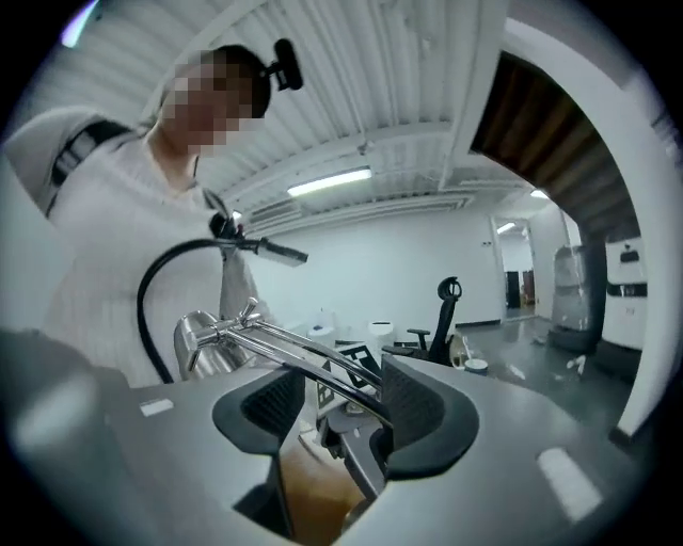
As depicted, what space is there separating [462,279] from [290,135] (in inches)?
126.92

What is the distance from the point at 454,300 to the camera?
3.207 feet

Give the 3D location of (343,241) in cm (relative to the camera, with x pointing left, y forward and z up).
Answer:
(-1.4, 305.5, 66.5)

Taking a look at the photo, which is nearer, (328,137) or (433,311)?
(328,137)

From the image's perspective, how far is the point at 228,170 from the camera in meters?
1.773

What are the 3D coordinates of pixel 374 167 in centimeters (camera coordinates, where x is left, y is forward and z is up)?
(-45.2, 202.5, 154.6)

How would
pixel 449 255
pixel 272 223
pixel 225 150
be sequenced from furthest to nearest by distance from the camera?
pixel 272 223
pixel 449 255
pixel 225 150

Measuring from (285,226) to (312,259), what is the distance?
2.896 feet

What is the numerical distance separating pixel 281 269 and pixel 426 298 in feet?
9.687

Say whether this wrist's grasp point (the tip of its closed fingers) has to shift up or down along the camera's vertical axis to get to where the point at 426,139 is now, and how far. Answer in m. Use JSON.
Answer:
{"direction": "up", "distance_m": 1.588}

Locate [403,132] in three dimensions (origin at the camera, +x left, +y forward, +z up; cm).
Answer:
(-64.5, 129.7, 150.6)

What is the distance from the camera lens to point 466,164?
147.3cm

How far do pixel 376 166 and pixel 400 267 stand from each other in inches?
64.90

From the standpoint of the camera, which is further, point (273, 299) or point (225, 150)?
point (273, 299)

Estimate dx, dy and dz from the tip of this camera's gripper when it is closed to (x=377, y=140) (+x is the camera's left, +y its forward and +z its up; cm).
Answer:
(-37.7, 128.6, 149.9)

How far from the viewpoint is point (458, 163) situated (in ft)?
4.857

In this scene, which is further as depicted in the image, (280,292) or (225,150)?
(280,292)

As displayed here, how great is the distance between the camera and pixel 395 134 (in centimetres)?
132.8

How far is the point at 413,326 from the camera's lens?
2531 mm

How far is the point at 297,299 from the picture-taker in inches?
126.86

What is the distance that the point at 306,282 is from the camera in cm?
318.8

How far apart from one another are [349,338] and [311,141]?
10.032 feet

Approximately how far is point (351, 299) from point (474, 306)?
2151mm

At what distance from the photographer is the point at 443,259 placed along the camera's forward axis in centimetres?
248.1

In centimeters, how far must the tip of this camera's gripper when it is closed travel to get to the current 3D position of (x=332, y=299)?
292.3

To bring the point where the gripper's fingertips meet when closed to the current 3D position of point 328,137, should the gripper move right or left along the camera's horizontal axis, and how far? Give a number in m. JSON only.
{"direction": "left", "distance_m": 0.156}

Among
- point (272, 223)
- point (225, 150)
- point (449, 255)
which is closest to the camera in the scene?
point (225, 150)
